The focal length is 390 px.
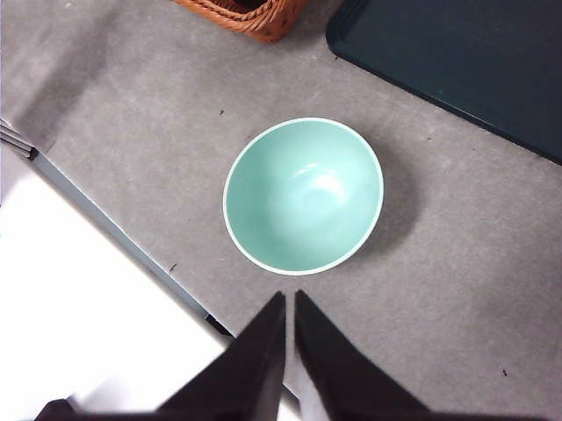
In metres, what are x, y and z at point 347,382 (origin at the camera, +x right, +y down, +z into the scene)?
(0.011, 0.032, 0.073)

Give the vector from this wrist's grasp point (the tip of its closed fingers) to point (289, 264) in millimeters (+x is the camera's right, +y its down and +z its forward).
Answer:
(0, 12, 177)

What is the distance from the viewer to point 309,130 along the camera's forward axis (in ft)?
1.026

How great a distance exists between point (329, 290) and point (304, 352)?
22.5 centimetres

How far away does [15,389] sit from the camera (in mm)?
373

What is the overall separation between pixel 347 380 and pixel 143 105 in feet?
1.360

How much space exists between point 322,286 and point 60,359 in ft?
0.838

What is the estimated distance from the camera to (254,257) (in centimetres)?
30.0

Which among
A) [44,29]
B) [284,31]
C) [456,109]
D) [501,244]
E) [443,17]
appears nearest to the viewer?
[501,244]

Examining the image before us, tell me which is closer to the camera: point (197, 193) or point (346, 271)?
point (346, 271)

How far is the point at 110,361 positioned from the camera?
0.352 metres

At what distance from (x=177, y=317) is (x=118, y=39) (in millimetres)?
334

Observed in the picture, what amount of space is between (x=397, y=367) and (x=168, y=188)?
0.258 m

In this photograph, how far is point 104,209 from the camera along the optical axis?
402 millimetres

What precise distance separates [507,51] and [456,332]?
8.97 inches

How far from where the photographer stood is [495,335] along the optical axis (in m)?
0.274

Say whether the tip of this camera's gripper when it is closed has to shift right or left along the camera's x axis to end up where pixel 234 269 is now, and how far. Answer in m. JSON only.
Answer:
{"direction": "left", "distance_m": 0.047}

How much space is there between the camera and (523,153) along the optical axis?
0.988ft

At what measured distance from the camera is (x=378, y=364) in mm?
290

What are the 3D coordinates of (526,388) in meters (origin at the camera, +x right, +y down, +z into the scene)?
(0.157, 0.118, 0.260)

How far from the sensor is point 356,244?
287 mm

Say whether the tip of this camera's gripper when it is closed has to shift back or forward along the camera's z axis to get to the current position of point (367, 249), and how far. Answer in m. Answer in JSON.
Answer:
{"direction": "forward", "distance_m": 0.193}

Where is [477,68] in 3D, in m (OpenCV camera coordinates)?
(0.155, -0.115, 0.326)

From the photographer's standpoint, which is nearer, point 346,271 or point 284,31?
point 346,271

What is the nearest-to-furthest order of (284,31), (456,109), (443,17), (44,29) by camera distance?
(456,109)
(443,17)
(284,31)
(44,29)

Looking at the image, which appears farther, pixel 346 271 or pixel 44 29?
pixel 44 29

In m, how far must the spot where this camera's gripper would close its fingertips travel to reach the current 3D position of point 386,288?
0.197
